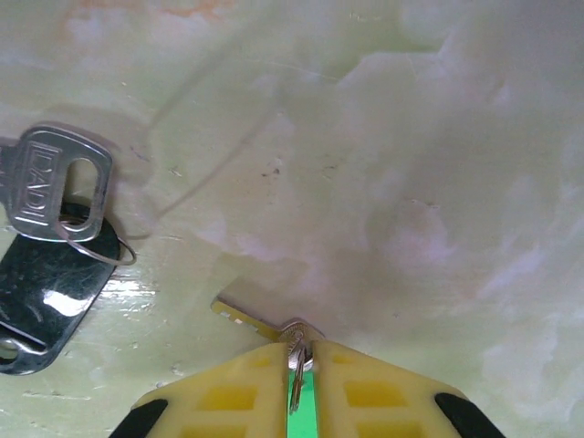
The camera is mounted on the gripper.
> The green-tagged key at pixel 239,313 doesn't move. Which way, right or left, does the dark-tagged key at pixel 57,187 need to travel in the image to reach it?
right
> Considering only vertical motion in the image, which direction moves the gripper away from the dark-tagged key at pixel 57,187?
down
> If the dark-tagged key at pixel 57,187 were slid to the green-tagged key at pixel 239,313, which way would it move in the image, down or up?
down
